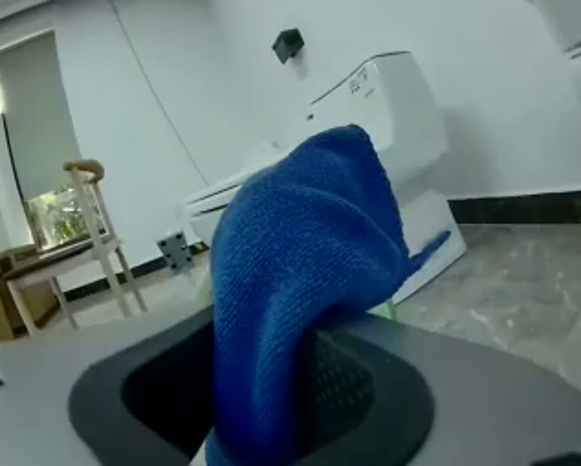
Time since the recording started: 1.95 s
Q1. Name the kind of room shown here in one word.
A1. Bathroom

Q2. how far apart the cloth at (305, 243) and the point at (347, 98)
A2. The cloth at (305, 243) and the point at (347, 98) are 789 mm apart.

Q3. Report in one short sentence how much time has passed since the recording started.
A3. 1.95 s have passed since the recording started.

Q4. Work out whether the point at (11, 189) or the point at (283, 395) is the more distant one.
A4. Looking at the point at (11, 189) and the point at (283, 395), the one further back is the point at (11, 189).

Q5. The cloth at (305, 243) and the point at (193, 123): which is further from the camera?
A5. From the camera's viewpoint, the farther of the cloth at (305, 243) and the point at (193, 123) is the point at (193, 123).

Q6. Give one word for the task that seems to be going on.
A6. Cleaning

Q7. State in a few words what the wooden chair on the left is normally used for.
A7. Sitting on

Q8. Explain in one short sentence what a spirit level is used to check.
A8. A spirit level is used to check whether a surface is perfectly horizontal or vertical.

